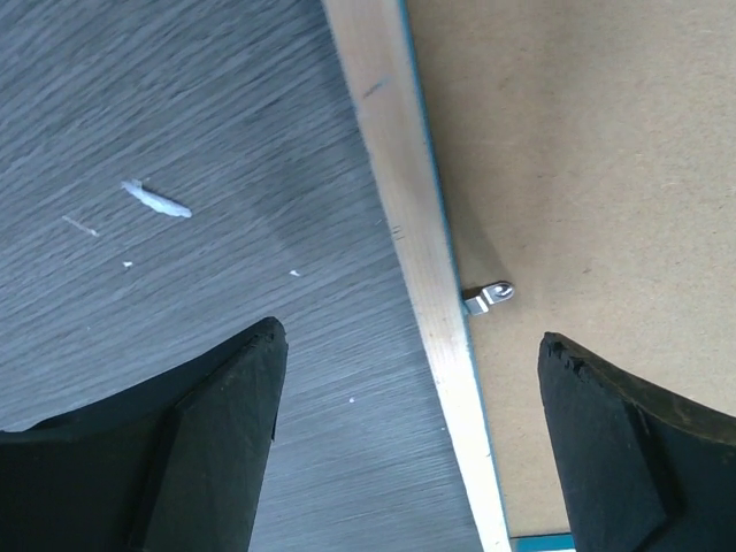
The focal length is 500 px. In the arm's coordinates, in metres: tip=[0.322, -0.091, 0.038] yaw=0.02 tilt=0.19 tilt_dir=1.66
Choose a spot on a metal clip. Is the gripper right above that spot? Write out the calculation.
Metal clip: at (496, 292)
Where the gripper would land: (413, 311)
Error right in the image ~ 0.028 m
Error up in the image ~ -0.003 m
Image right, in the arm's axes = (cos(yaw), sin(yaw)) = (cos(0.02), sin(0.02)) = (1.000, 0.020)
Image up, in the arm's axes = (-sin(yaw), cos(yaw)) = (-0.020, 1.000)
Move = error right * image right + error up * image up = 0.028 * (1.000, 0.020) + (-0.003) * (-0.020, 1.000) = (0.028, -0.002) m
Goal = tip + move = (0.322, -0.091) + (0.028, -0.002) = (0.350, -0.093) m
Distance to move = sqrt(0.028**2 + (-0.002)**2) = 0.028 m
Lined up (within 0.02 m)? 0.028 >= 0.02, so no
